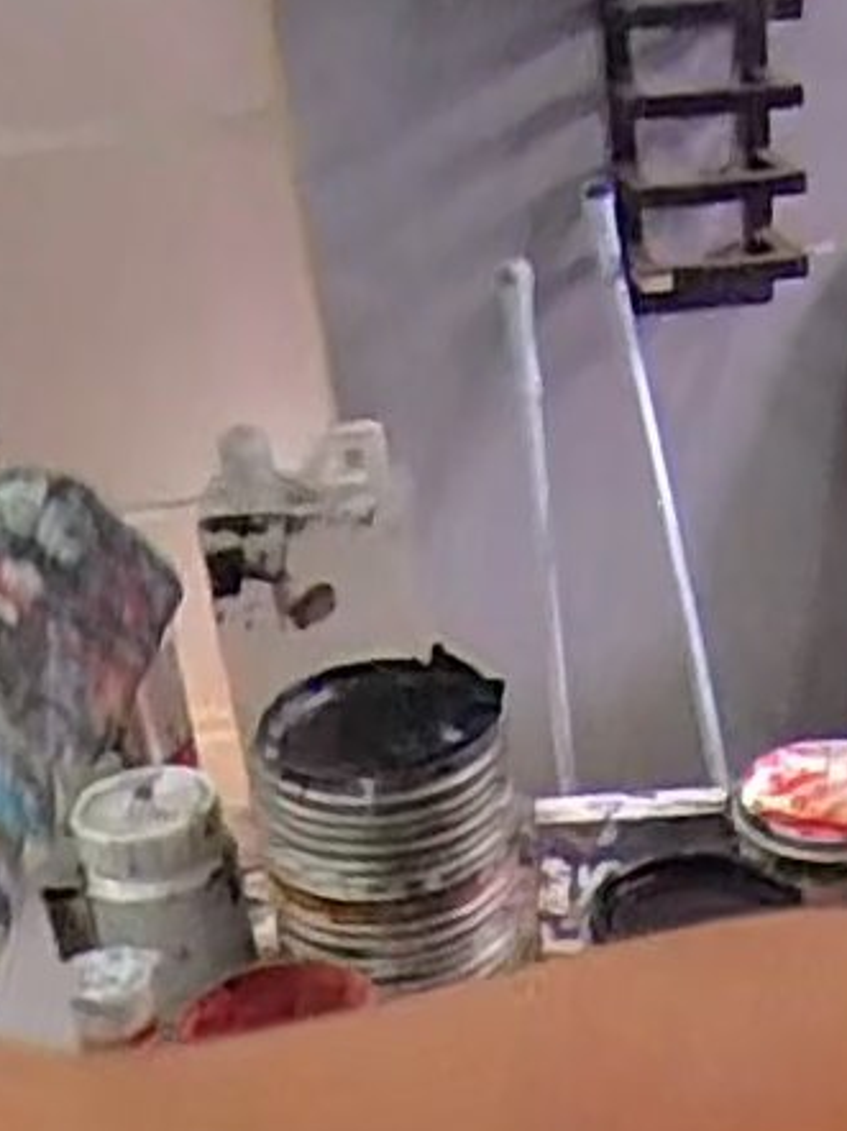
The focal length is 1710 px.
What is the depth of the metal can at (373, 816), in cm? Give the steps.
Edge pixels: (393, 657), (393, 991)
True span: about 14.3 cm
Apparent span = 991 - 657 = 334 px
Distance from the camera = focal length * true span / apparent span = 1710 * 14.3 / 334 = 73.2 cm
